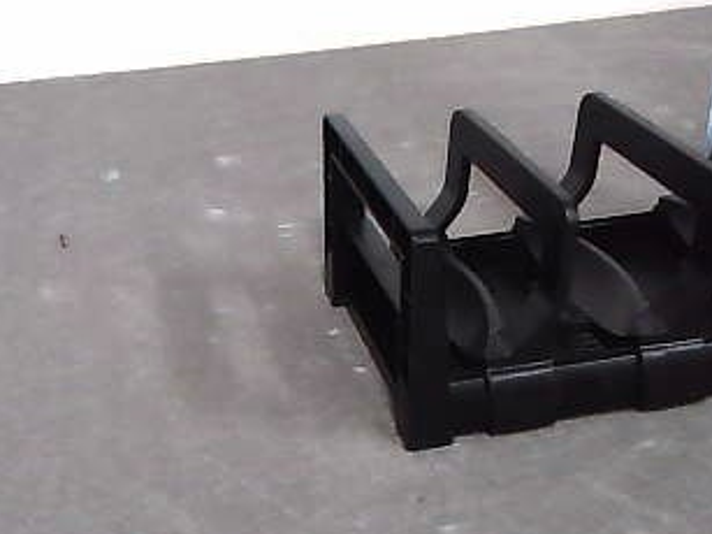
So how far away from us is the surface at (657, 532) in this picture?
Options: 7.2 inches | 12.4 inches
12.4 inches

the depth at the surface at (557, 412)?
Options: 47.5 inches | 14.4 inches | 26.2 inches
14.4 inches

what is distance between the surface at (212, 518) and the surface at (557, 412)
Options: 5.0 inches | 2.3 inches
5.0 inches

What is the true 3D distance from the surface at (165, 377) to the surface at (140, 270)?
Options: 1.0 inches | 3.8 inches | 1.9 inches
3.8 inches

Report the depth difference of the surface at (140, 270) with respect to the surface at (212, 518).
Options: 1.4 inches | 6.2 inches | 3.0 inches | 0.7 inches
6.2 inches

